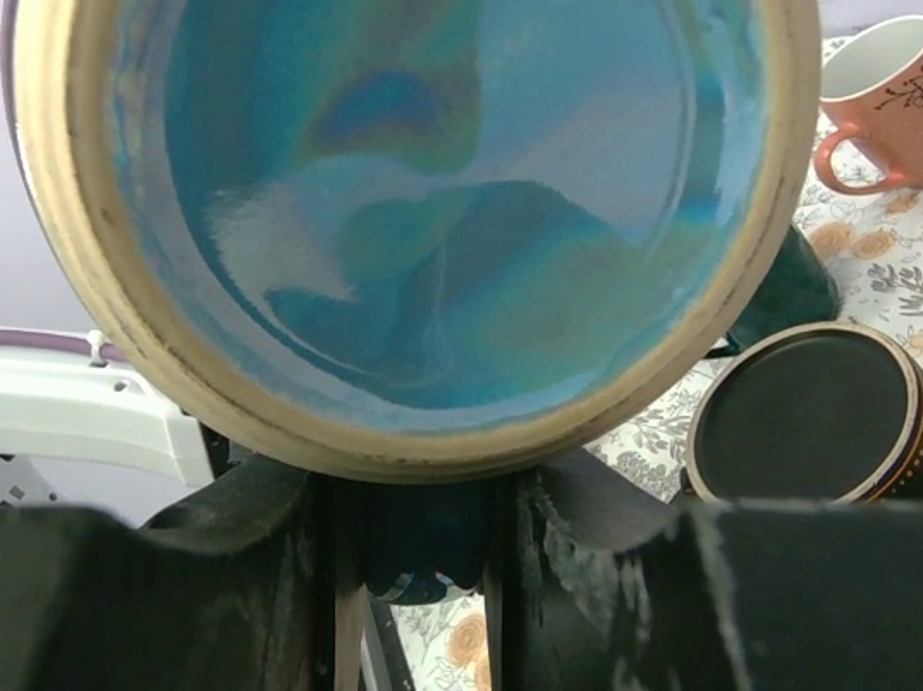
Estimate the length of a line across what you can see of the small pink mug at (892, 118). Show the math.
True span ≈ 11.5 cm
Endpoints: (883, 23), (900, 187)
Span in the image = sqrt((900 - 883)^2 + (187 - 23)^2) = 165 px
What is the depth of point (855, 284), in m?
0.512
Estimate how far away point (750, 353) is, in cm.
35.2
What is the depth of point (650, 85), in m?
0.077
